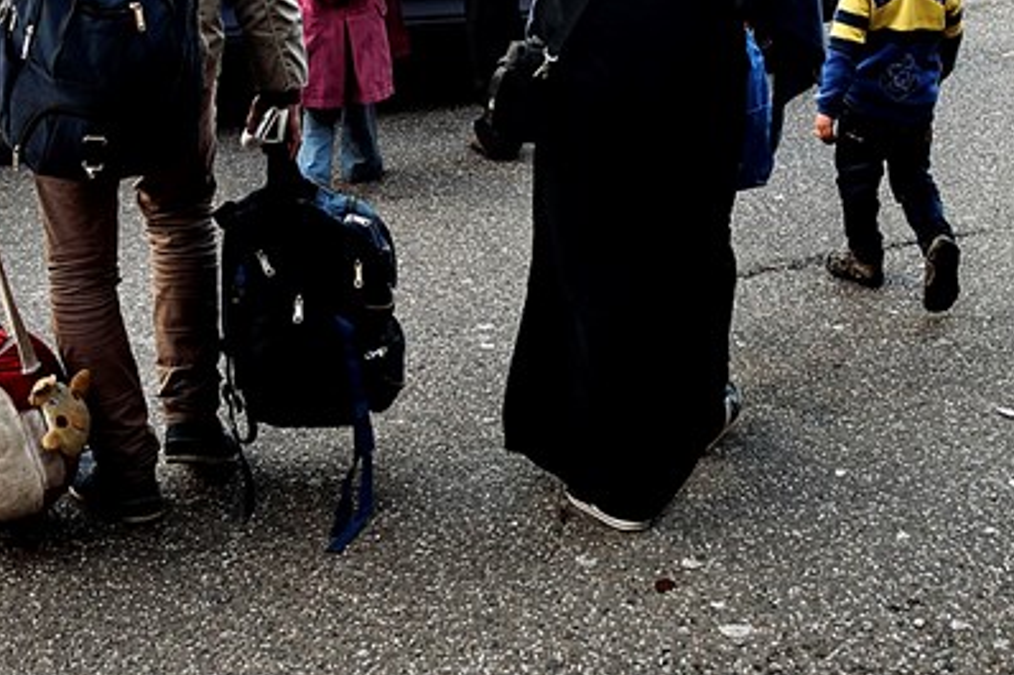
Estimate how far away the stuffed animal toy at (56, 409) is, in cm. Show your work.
Opposite edges: (60, 377), (60, 457)
Physical size: about 15.3 cm
Apparent size = 457 - 377 = 80 px
Focal length: about 2230 px
Depth = focal length * physical size / apparent size = 2230 * 15.3 / 80 = 426.5 cm
